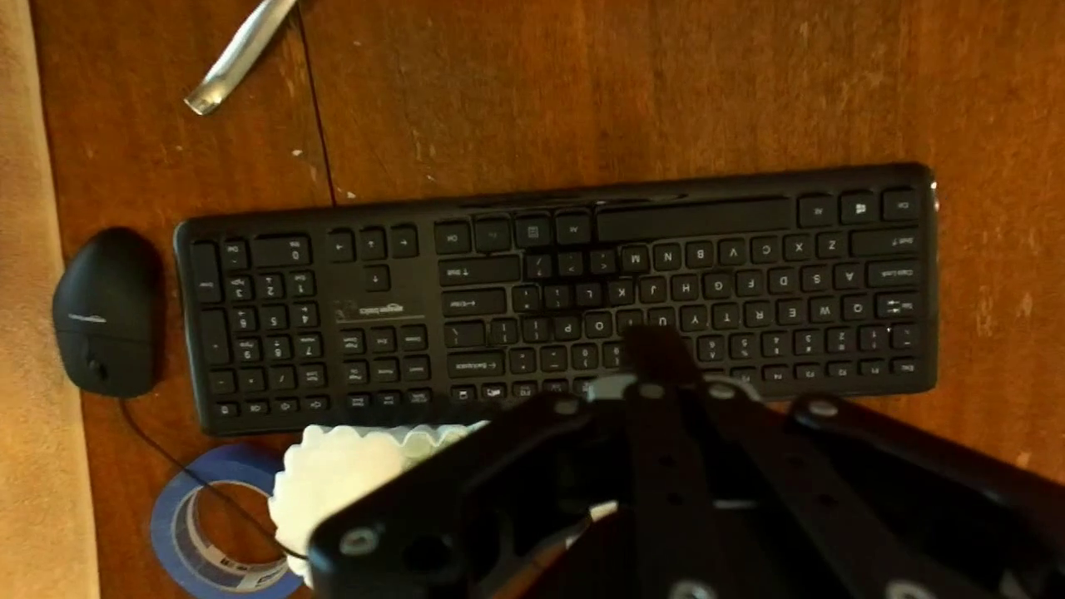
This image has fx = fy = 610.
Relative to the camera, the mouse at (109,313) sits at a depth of 0.366 meters.
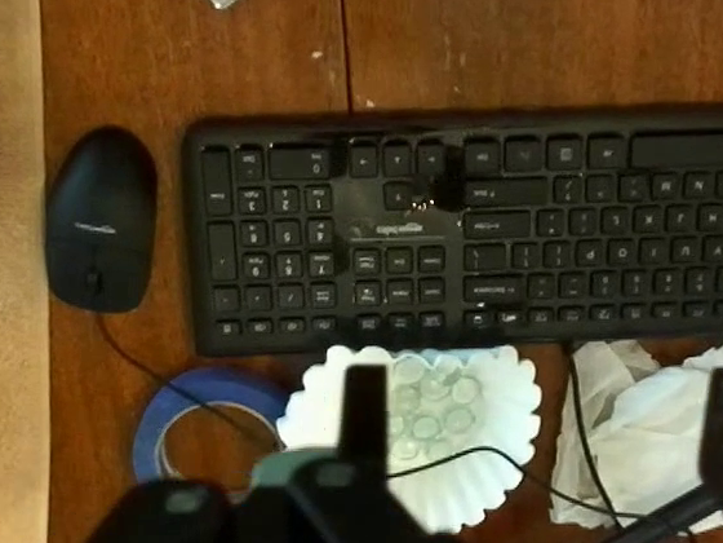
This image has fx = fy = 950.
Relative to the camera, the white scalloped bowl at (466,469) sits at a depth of 0.573 meters.
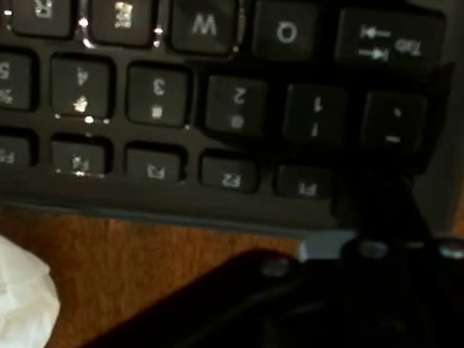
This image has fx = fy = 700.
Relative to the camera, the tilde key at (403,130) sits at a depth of 0.168 meters.
